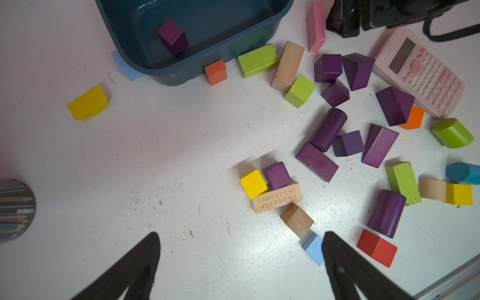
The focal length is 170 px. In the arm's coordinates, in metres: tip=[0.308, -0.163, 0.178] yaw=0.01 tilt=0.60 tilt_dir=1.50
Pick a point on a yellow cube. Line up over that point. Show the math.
Yellow cube: pixel (254, 184)
Where the gripper would land: (235, 197)
Offset right in the image ≈ 0.025 m
Offset up in the image ≈ 0.021 m
Image right, in the arm's axes = (cos(yaw), sin(yaw)) = (cos(0.01), sin(0.01)) = (1.000, 0.010)
Image up, in the arm's axes = (-sin(yaw), cos(yaw)) = (-0.010, 1.000)
Move = offset right × image right + offset up × image up = 0.025 × (1.000, 0.010) + 0.021 × (-0.010, 1.000) = (0.025, 0.021) m
Target = tip + move = (0.308, -0.163) + (0.025, 0.021) = (0.333, -0.142) m
Length of the move = √(0.025² + 0.021²) = 0.033 m
Lined up before moving (within 0.02 m)? 0.033 ≥ 0.02, so no
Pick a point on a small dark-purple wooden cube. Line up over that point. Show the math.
Small dark-purple wooden cube: pixel (327, 67)
Where the gripper would land: (235, 197)
Offset right in the image ≈ 0.136 m
Offset up in the image ≈ 0.180 m
Image right, in the arm's axes = (cos(yaw), sin(yaw)) = (cos(0.01), sin(0.01)) = (1.000, 0.010)
Image up, in the arm's axes = (-sin(yaw), cos(yaw)) = (-0.010, 1.000)
Move = offset right × image right + offset up × image up = 0.136 × (1.000, 0.010) + 0.180 × (-0.010, 1.000) = (0.134, 0.181) m
Target = tip + move = (0.308, -0.163) + (0.134, 0.181) = (0.442, 0.018) m
Length of the move = √(0.134² + 0.181²) = 0.225 m
Lined up before moving (within 0.02 m)? 0.225 ≥ 0.02, so no
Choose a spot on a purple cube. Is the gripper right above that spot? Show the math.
Purple cube: pixel (172, 35)
Where the gripper would land: (235, 197)
Offset right in the image ≈ -0.091 m
Offset up in the image ≈ 0.218 m
Image right, in the arm's axes = (cos(yaw), sin(yaw)) = (cos(0.01), sin(0.01)) = (1.000, 0.010)
Image up, in the arm's axes = (-sin(yaw), cos(yaw)) = (-0.010, 1.000)
Move = offset right × image right + offset up × image up = -0.091 × (1.000, 0.010) + 0.218 × (-0.010, 1.000) = (-0.093, 0.217) m
Target = tip + move = (0.308, -0.163) + (-0.093, 0.217) = (0.215, 0.054) m
Length of the move = √((-0.093)² + 0.217²) = 0.236 m
Lined up (within 0.02 m)? 0.236 ≥ 0.02, so no
